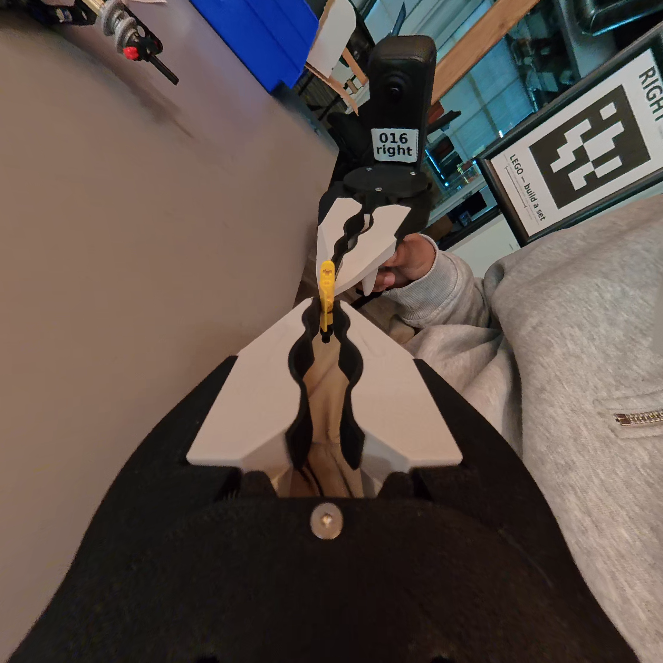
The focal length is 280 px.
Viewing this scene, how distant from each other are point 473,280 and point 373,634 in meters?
0.375

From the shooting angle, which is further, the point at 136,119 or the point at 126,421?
the point at 136,119

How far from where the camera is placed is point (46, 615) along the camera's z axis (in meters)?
0.043

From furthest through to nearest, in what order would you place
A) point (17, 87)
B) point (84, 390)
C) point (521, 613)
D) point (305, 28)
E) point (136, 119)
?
point (305, 28) → point (136, 119) → point (17, 87) → point (84, 390) → point (521, 613)

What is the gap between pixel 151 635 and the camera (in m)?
0.038

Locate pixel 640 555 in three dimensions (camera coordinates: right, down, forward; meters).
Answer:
(0.133, 0.096, 0.119)

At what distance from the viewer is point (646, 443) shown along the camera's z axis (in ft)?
0.476

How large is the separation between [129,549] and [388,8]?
7427mm

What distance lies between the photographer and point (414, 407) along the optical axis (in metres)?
0.077

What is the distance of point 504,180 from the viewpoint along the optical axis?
626 millimetres

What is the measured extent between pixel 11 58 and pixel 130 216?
0.298 feet

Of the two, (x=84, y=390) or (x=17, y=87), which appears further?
(x=17, y=87)

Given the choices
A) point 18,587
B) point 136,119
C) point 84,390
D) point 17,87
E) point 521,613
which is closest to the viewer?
point 521,613

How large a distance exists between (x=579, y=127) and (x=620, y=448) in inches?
27.54

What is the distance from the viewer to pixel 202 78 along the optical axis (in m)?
0.274

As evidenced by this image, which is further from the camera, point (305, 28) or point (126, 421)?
point (305, 28)

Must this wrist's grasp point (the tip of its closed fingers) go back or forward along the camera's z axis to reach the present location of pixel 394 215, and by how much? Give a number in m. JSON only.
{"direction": "forward", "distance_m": 0.058}

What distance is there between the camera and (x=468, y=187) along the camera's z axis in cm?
343.3

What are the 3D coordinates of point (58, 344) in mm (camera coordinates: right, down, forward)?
(-98, 5, 99)

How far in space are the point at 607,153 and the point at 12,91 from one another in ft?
2.780

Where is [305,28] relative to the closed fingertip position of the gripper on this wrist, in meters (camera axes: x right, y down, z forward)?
(-0.032, -0.361, 0.192)

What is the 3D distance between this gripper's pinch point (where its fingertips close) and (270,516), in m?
0.113

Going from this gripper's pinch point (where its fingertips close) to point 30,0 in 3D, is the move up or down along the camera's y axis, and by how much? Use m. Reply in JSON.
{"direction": "up", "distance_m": 0.165}

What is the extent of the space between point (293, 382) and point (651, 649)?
0.168 m

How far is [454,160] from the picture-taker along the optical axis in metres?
4.921

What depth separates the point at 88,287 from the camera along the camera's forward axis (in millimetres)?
115

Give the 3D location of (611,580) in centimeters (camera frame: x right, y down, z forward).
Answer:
(11.8, 10.5, 11.7)
